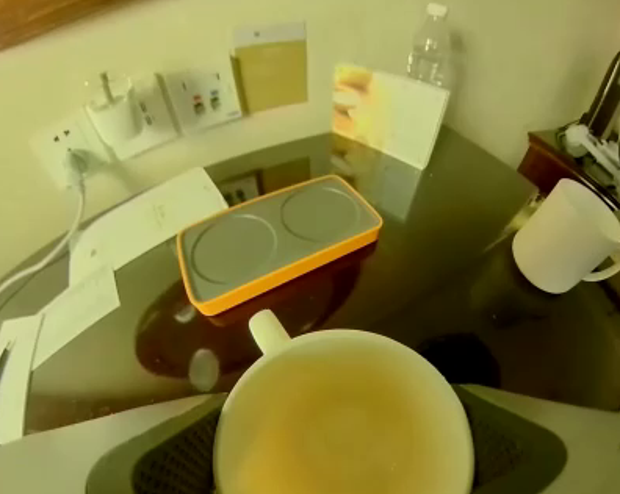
Input: What's the camera depth reading for the spot at (x=196, y=297)? No need to be exact. Write numbers in words.
Output: eighteen centimetres
Input: What's the camera depth reading for the spot at (x=512, y=193)? No need to be exact. Write numbers in words.
Output: twenty-eight centimetres
Input: What's the camera depth reading for the spot at (x=473, y=89)? No need to be exact. Write numbers in words.
Output: forty-six centimetres
